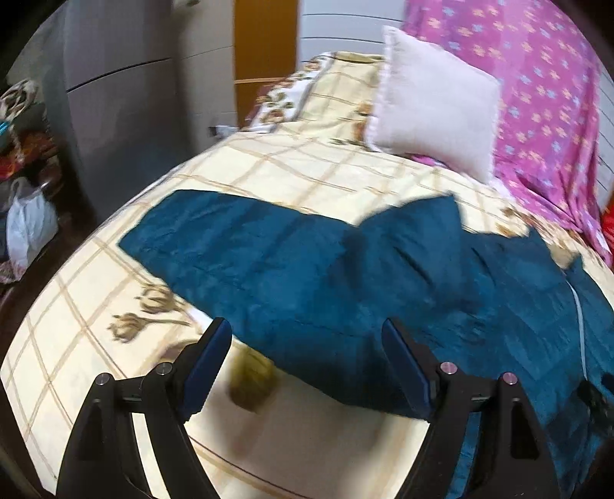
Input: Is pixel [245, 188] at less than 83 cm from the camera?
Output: yes
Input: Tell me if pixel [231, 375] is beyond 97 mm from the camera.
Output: yes
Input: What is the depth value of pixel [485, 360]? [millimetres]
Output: about 136 mm
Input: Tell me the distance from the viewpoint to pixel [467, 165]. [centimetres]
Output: about 50.7 cm
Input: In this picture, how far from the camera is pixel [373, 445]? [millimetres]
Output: about 127 mm
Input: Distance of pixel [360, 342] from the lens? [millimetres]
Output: about 149 mm
